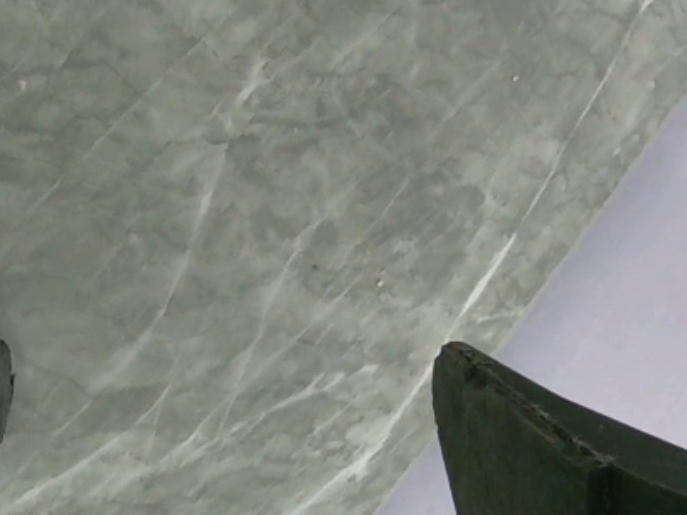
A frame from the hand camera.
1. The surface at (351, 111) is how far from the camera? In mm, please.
approximately 179 millimetres
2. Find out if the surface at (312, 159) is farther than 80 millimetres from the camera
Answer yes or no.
yes
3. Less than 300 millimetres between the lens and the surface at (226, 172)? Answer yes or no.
yes
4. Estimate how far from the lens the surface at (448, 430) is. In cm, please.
approximately 14.0 centimetres
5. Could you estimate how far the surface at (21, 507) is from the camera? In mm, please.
approximately 167 millimetres
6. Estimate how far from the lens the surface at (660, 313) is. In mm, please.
approximately 318 millimetres
